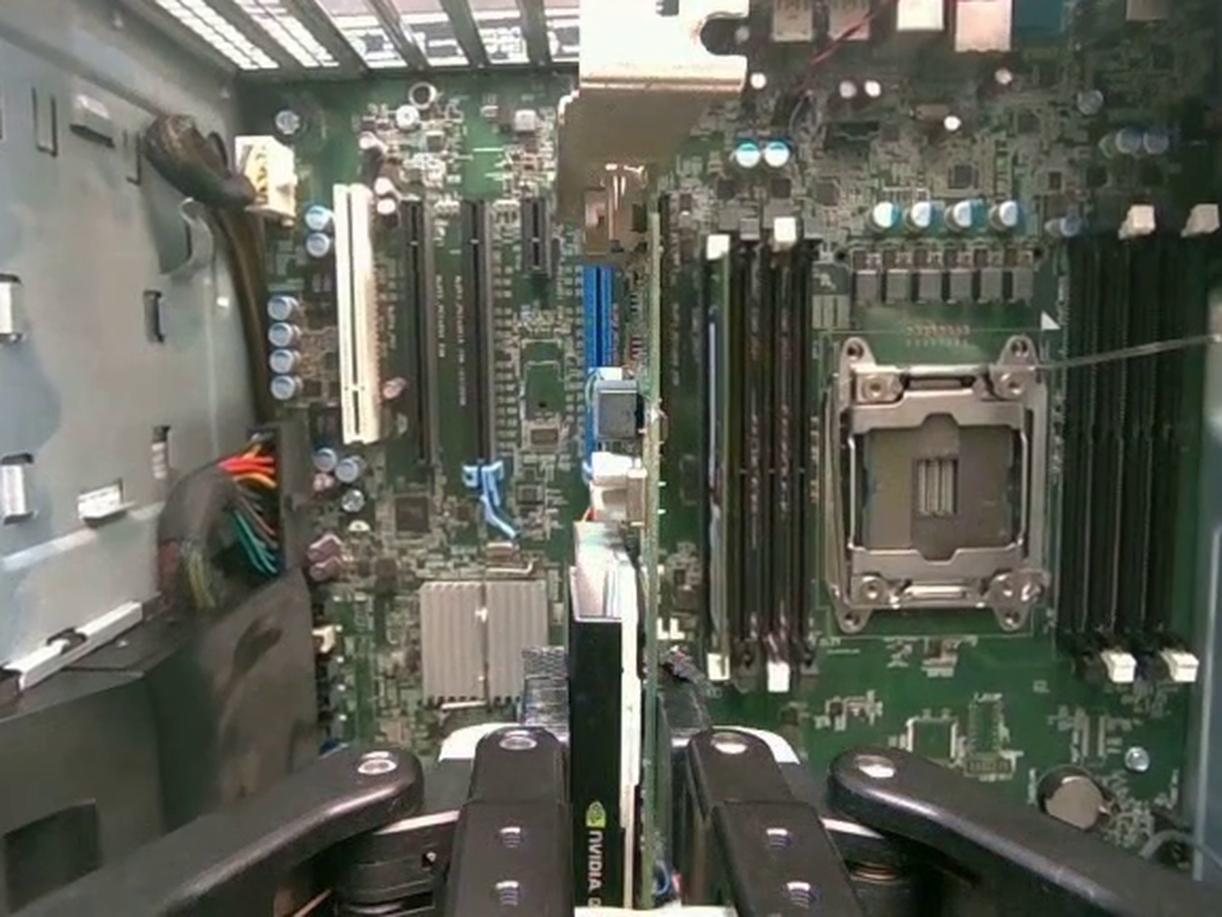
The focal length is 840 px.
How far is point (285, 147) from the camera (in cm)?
28.5
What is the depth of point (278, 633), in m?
0.249
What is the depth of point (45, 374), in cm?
18.7
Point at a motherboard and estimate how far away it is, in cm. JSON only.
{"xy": [902, 353], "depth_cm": 28.3}
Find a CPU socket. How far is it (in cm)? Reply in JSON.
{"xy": [936, 455], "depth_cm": 28.4}
